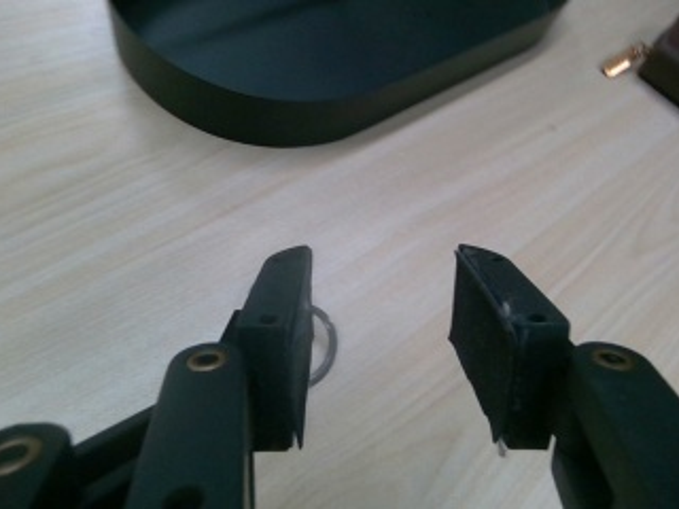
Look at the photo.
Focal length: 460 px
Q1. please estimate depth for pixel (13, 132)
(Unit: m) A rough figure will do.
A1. Its depth is about 0.18 m.

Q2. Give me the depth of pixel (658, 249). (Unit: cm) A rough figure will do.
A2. It's roughly 23 cm from the lens.

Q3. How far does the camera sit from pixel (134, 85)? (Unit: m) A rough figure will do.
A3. Close to 0.20 m.

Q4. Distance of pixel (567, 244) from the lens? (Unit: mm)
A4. It's 221 mm away.

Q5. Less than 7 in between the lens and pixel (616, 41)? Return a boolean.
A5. False

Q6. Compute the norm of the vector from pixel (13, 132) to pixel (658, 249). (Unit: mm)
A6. Roughly 300 mm in a straight line.

